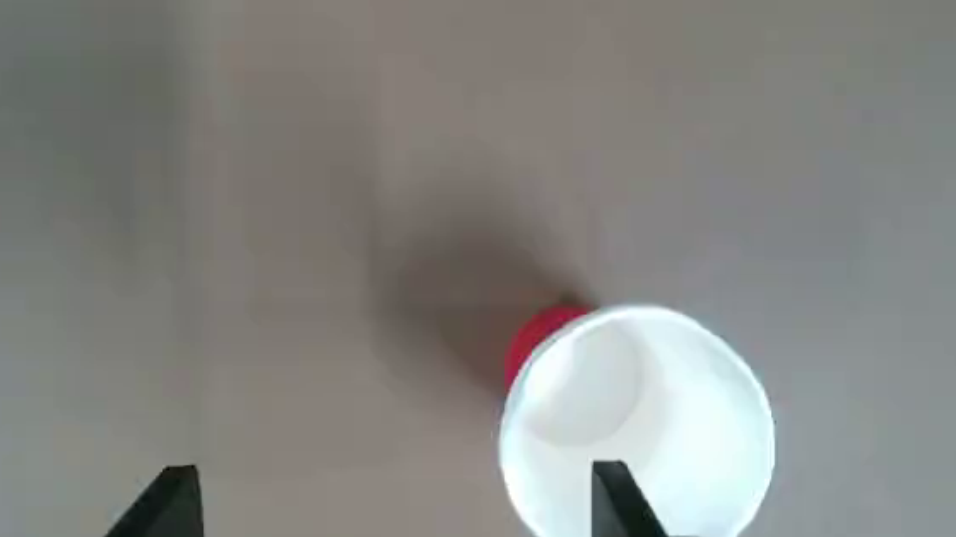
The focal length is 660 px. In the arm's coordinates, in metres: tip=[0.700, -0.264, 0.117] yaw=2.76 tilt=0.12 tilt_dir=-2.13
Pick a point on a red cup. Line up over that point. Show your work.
Red cup: pixel (637, 433)
Where the gripper would land: (411, 376)
Gap right in the picture ≈ 0.084 m
Gap up in the picture ≈ -0.019 m
Picture right, in the arm's axes = (cos(yaw), sin(yaw)) = (cos(2.76), sin(2.76)) = (-0.928, 0.372)
Picture up, in the arm's axes = (-sin(yaw), cos(yaw)) = (-0.372, -0.928)
Move = gap right × picture right + gap up × picture up = 0.084 × (-0.928, 0.372) + (-0.019) × (-0.372, -0.928) = (-0.071, 0.049) m
Target = tip + move = (0.700, -0.264) + (-0.071, 0.049) = (0.629, -0.215) m
Distance to move = √((-0.071)² + 0.049²) = 0.086 m
Lined up before moving (within 0.02 m)? 0.086 ≥ 0.02, so no
